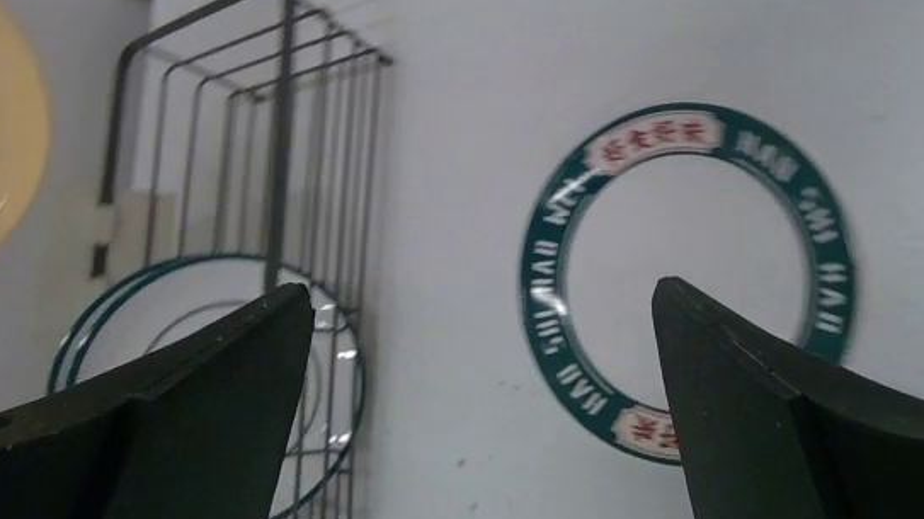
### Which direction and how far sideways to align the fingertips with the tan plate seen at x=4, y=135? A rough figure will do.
Left 26 cm

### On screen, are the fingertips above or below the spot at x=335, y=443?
Above

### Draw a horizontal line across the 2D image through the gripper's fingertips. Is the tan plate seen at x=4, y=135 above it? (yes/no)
Yes

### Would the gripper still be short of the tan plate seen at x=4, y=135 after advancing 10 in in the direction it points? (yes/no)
No

